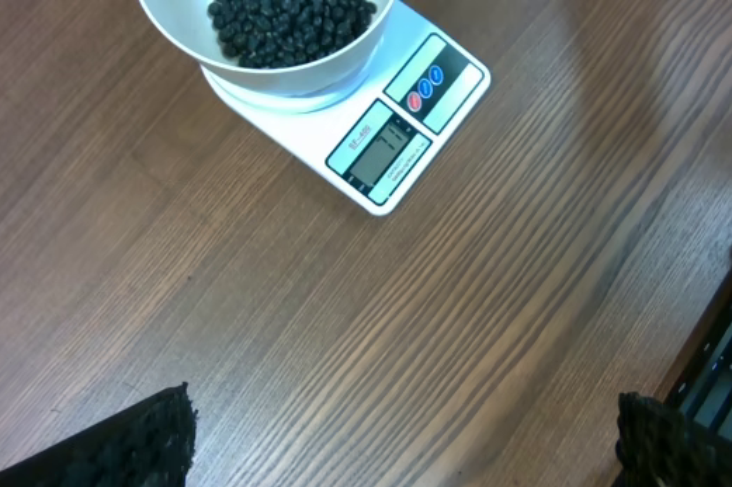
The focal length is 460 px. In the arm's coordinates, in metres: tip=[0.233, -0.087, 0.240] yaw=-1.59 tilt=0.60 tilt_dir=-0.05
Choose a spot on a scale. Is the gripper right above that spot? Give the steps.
Scale: at (368, 128)
Going straight down, the gripper lands at: (406, 347)
Gap right in the image ~ -0.031 m
Gap up in the image ~ 0.163 m
Image right, in the arm's axes = (cos(yaw), sin(yaw)) = (cos(-1.59), sin(-1.59)) = (-0.019, -1.000)
Image up, in the arm's axes = (-sin(yaw), cos(yaw)) = (1.000, -0.019)
Move = gap right * image right + gap up * image up = -0.031 * (-0.019, -1.000) + 0.163 * (1.000, -0.019) = (0.164, 0.028) m
New position = tip + move = (0.233, -0.087) + (0.164, 0.028) = (0.397, -0.059) m
Length of the move = sqrt(0.164**2 + 0.028**2) = 0.166 m
Lined up (within 0.02 m)? 0.166 >= 0.02, so no
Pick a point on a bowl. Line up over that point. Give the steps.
Bowl: at (187, 21)
Going straight down, the gripper lands at: (406, 347)
Gap right in the image ~ -0.152 m
Gap up in the image ~ 0.219 m
Image right, in the arm's axes = (cos(yaw), sin(yaw)) = (cos(-1.59), sin(-1.59)) = (-0.019, -1.000)
Image up, in the arm's axes = (-sin(yaw), cos(yaw)) = (1.000, -0.019)
Move = gap right * image right + gap up * image up = -0.152 * (-0.019, -1.000) + 0.219 * (1.000, -0.019) = (0.222, 0.148) m
New position = tip + move = (0.233, -0.087) + (0.222, 0.148) = (0.455, 0.061) m
Length of the move = sqrt(0.222**2 + 0.148**2) = 0.267 m
Lined up before moving (within 0.02 m)? 0.267 >= 0.02, so no
